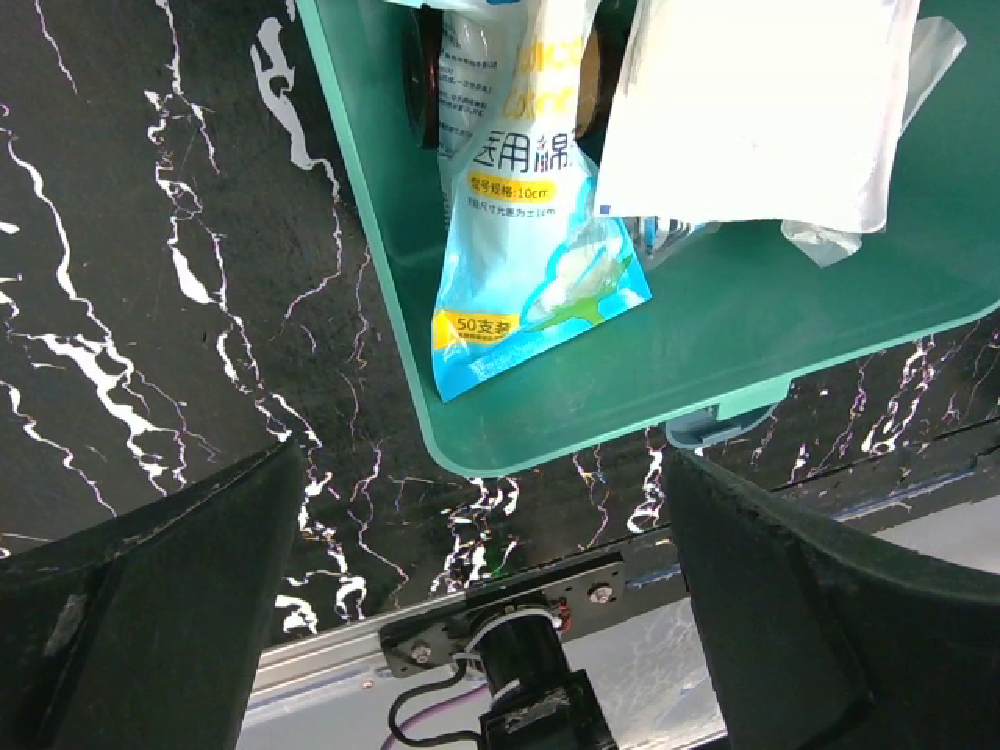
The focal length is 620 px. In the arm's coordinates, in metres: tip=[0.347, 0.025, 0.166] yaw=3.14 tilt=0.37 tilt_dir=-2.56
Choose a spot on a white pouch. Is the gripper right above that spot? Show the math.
White pouch: at (939, 42)
Where the gripper would land: (425, 326)
Offset right in the picture ~ 0.151 m
Offset up in the picture ~ 0.075 m
Picture right, in the arm's axes = (cos(yaw), sin(yaw)) = (cos(3.14), sin(3.14)) = (-1.000, 0.002)
Picture up, in the arm's axes = (-sin(yaw), cos(yaw)) = (-0.002, -1.000)
Move = offset right * picture right + offset up * picture up = 0.151 * (-1.000, 0.002) + 0.075 * (-0.002, -1.000) = (-0.151, -0.075) m
Target = tip + move = (0.347, 0.025) + (-0.151, -0.075) = (0.196, -0.050) m
Length of the move = sqrt((-0.151)**2 + (-0.075)**2) = 0.169 m
Lined up (within 0.02 m)? 0.169 >= 0.02, so no
